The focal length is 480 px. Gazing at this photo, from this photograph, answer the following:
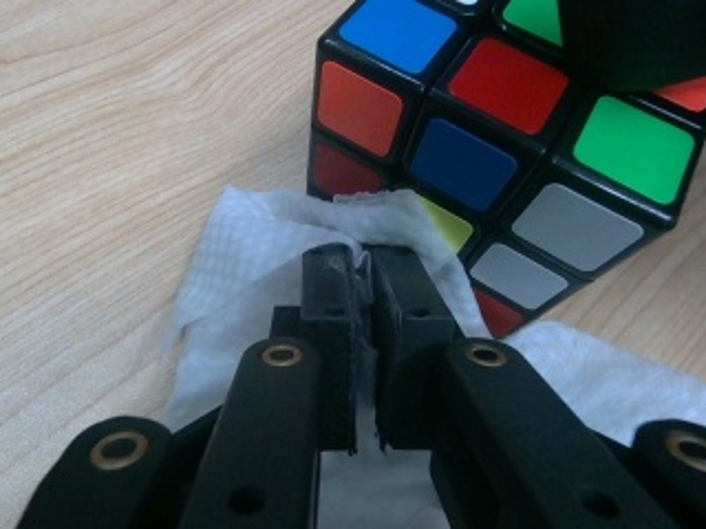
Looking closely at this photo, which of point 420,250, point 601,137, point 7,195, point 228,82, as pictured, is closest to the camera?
point 601,137

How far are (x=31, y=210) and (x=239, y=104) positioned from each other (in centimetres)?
6.2

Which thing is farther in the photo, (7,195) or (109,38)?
(109,38)

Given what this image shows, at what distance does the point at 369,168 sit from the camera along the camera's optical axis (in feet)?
0.280

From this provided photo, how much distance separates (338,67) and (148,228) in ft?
0.222

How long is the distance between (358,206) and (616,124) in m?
0.043

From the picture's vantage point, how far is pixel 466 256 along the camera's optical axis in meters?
0.087

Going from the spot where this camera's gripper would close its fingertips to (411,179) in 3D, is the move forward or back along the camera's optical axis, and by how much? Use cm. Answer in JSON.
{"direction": "back", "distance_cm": 2.8}

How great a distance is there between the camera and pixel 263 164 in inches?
5.03

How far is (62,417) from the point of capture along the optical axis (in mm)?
94

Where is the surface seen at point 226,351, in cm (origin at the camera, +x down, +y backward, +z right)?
(1.8, -9.6, -2.6)

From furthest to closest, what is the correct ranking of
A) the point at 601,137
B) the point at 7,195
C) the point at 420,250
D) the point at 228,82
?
the point at 228,82, the point at 7,195, the point at 420,250, the point at 601,137

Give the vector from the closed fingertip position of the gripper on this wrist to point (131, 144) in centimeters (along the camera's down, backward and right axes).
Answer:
(-4.0, -1.1, -6.0)

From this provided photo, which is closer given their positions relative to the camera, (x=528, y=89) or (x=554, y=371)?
(x=528, y=89)

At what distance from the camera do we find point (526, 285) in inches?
3.56

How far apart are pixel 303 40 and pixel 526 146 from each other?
0.344ft

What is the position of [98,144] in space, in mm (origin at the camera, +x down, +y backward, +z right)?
(-32, -123, -69)

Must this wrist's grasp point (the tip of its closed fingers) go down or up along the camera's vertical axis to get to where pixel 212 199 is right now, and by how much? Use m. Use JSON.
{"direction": "up", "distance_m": 0.024}

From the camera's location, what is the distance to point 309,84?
14.2cm

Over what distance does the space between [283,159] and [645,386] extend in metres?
0.098

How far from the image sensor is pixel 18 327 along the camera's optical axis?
0.101 m

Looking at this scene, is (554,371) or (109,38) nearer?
(554,371)

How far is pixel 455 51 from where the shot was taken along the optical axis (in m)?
0.074

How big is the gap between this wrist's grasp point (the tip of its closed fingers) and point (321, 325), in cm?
4.8

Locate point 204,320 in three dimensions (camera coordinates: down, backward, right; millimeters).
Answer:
(12, -98, -31)

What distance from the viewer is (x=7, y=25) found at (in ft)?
0.449
